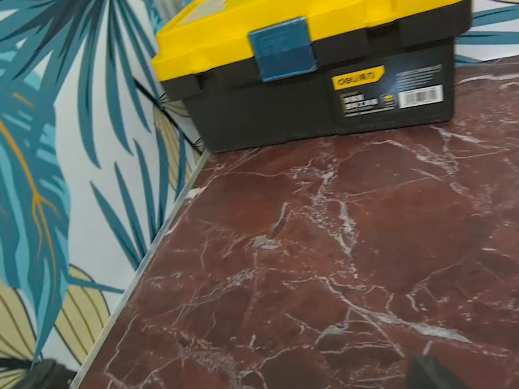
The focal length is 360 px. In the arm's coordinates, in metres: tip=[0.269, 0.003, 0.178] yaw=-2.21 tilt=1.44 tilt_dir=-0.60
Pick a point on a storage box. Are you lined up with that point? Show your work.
Storage box: at (316, 50)
Spot straight below the gripper: below the image
Error right in the image ≈ 0.076 m
Error up in the image ≈ 0.330 m
Image right, in the arm's axes = (cos(yaw), sin(yaw)) = (cos(-2.21), sin(-2.21)) = (-0.597, -0.803)
Image up, in the arm's axes = (-sin(yaw), cos(yaw)) = (0.803, -0.597)
Move = error right · image right + error up · image up = 0.076 · (-0.597, -0.803) + 0.330 · (0.803, -0.597) = (0.220, -0.258) m
Target = tip + move = (0.269, 0.003) + (0.220, -0.258) = (0.489, -0.255) m
Distance to move = √(0.220² + (-0.258)²) = 0.339 m
Lined up (within 0.02 m)? 0.339 ≥ 0.02, so no
